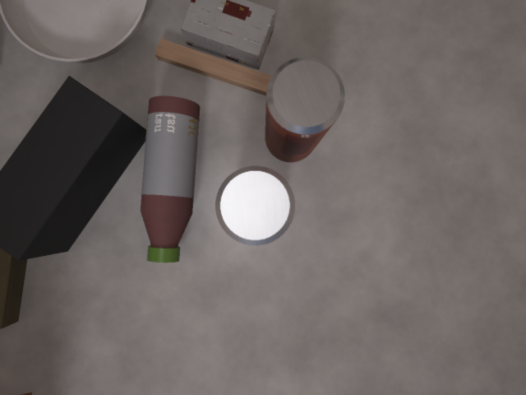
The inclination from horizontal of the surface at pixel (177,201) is 37 degrees.
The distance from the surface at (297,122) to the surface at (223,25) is 16.8cm.
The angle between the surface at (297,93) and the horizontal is 0 degrees.
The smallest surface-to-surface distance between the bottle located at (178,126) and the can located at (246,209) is 3.6cm.
